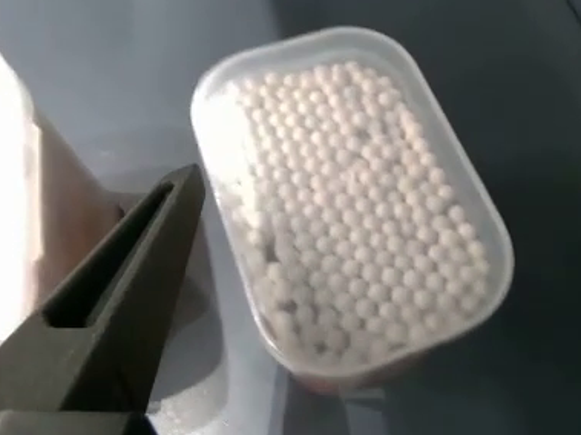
(1) What's the distance to the spot at (72, 83) from the camera position, in m? Tell me briefly.
Solution: About 0.247 m.
(2) Is the spot at (549, 184) or is the spot at (226, 144) the farther one from the camera? Tell me briefly.
Solution: Looks like the spot at (549, 184).
(3) Where along the depth axis is the spot at (109, 181), counting from the camera, in m? Tell me briefly.
Solution: Estimated at 0.226 m.
(4) Which is closer to the camera if you compare the spot at (45, 6) and the spot at (276, 127)? Answer in a sentence.
Solution: It looks like the spot at (276, 127) is nearer.
(5) How far away does the spot at (356, 57) sit from the point where this was shot, in m? Tell me briefly.
Solution: About 0.144 m.
(6) Please compute the straight-line distance between the spot at (72, 83) and the spot at (45, 6). Measure in m. Answer in a sentence.
Solution: I get 0.051 m.
(7) need distance the spot at (276, 127) to the spot at (356, 57)
Measure in m. Tell me briefly.
Solution: Close to 0.032 m.
